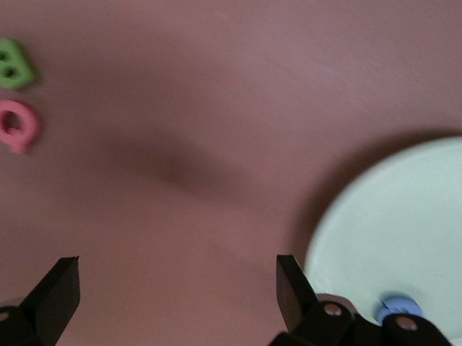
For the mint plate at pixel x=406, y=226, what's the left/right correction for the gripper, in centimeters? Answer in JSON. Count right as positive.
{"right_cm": 16.3}

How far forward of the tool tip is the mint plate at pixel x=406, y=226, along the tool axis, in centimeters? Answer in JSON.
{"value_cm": 7.8}

